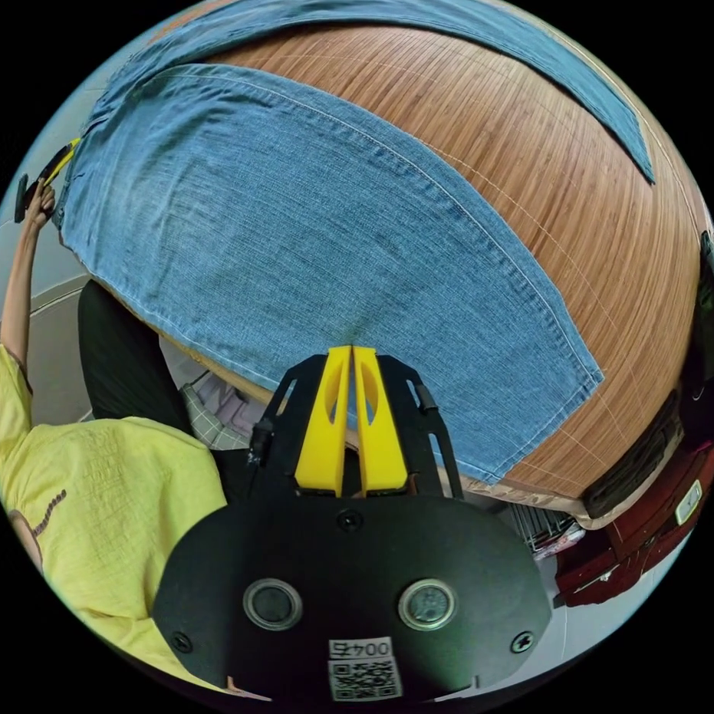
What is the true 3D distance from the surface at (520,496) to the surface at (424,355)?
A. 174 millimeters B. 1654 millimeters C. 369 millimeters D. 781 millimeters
C
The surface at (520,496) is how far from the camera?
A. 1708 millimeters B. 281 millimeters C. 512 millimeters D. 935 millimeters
B
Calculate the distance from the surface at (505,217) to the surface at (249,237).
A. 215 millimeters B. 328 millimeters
A
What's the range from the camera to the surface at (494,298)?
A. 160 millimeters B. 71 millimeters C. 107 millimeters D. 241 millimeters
A
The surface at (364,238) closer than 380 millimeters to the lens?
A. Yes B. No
A
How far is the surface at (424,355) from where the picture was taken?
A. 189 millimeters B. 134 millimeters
A
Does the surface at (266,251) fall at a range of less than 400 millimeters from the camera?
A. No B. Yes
B
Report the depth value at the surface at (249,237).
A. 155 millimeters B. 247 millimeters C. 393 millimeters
A
